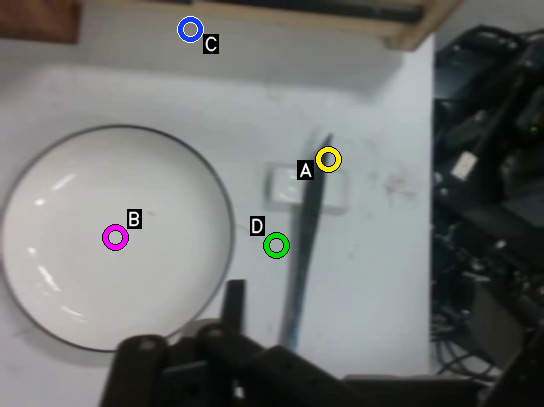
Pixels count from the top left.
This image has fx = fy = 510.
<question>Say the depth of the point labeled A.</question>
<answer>0.46 meters</answer>
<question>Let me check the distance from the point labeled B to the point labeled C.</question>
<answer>0.20 meters</answer>
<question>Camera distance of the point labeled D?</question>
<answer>0.44 meters</answer>
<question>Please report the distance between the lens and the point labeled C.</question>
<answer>0.47 meters</answer>
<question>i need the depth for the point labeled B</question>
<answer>0.43 meters</answer>
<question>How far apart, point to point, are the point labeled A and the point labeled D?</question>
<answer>0.09 meters</answer>
